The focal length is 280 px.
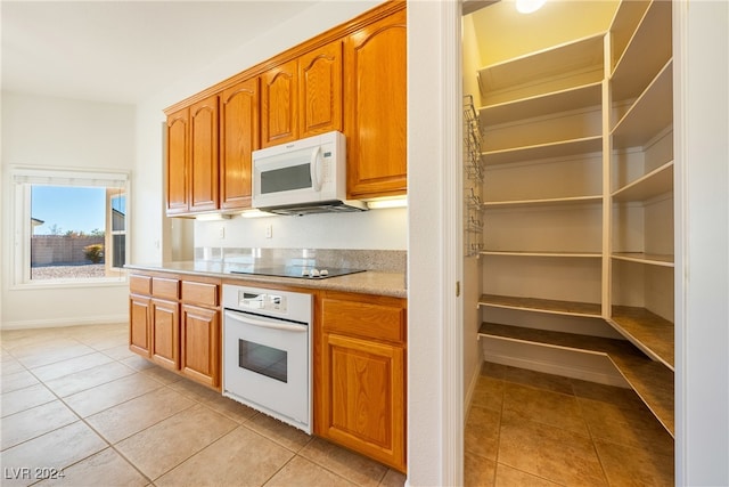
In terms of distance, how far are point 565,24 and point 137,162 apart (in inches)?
189

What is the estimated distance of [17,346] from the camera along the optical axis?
2891 millimetres

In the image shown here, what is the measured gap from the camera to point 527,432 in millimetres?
1585

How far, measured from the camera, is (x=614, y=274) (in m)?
2.07

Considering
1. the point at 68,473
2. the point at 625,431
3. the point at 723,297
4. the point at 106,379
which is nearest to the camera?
the point at 723,297

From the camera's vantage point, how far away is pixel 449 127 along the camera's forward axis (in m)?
1.07

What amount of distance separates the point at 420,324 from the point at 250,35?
114 inches

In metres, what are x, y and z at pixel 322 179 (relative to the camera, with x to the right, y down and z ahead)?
(-0.25, -0.38, 1.71)

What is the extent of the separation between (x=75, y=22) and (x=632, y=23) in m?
4.05

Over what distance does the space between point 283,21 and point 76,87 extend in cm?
288

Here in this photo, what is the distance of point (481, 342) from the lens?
242cm

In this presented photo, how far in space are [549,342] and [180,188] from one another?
10.8 feet

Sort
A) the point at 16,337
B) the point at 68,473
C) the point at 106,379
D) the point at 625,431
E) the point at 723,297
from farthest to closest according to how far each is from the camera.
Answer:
the point at 16,337
the point at 106,379
the point at 625,431
the point at 68,473
the point at 723,297

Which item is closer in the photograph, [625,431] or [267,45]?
[625,431]

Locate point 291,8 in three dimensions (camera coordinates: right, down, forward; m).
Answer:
(-0.58, -1.86, 2.26)

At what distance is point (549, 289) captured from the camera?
7.52ft

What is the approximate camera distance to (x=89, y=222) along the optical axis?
12.4 feet

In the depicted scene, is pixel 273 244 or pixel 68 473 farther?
pixel 273 244

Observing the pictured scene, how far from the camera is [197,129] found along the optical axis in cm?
245

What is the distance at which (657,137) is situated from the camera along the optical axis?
180cm

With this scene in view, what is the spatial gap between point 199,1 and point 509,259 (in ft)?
10.5

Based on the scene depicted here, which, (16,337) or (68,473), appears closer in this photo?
(68,473)

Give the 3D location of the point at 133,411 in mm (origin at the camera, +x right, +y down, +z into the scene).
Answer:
(-1451, 1053, 1791)
